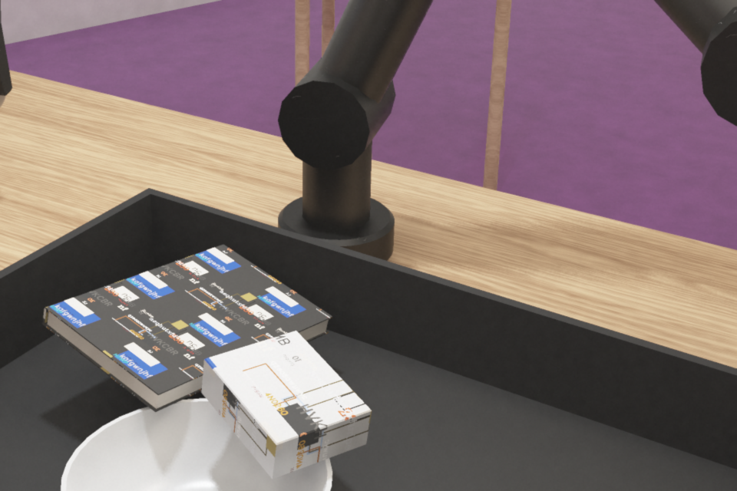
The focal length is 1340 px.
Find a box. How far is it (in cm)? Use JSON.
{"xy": [285, 403], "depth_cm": 82.9}
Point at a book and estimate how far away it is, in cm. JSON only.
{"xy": [180, 321], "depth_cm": 94.1}
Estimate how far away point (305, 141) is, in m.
1.091
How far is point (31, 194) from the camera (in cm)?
126.2
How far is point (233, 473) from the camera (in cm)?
87.7
